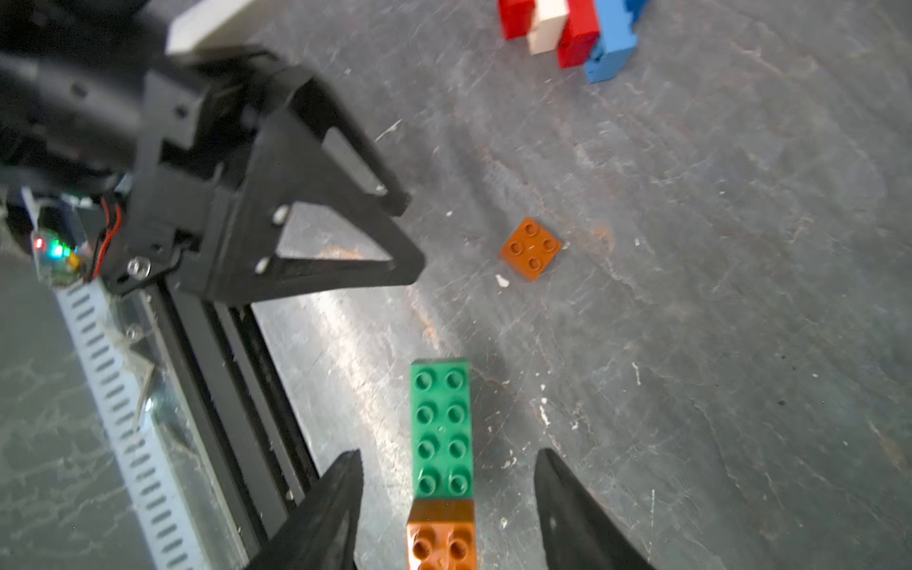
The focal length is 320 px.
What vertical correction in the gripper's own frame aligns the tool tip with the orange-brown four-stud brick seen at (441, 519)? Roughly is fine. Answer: Shift 7 cm down.
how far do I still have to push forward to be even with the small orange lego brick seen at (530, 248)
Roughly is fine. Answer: About 15 cm along the axis.
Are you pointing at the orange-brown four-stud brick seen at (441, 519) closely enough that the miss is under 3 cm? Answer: no
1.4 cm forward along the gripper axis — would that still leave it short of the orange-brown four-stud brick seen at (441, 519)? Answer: yes
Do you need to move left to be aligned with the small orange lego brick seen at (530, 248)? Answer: no
